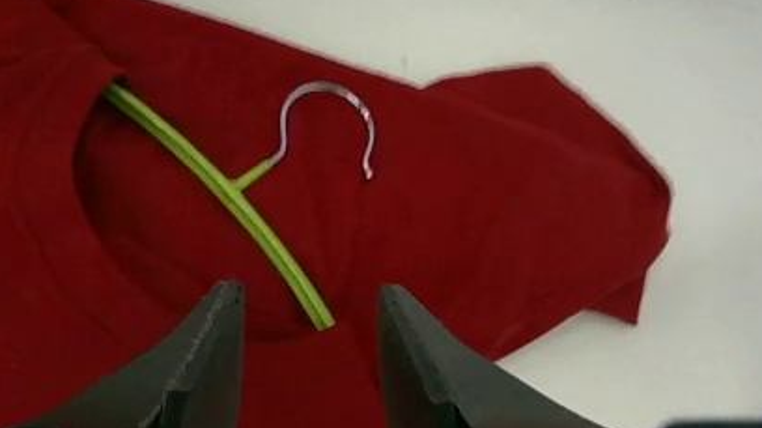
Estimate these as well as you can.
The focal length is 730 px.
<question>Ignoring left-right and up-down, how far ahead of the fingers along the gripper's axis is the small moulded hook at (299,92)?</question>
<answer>About 18.8cm.</answer>
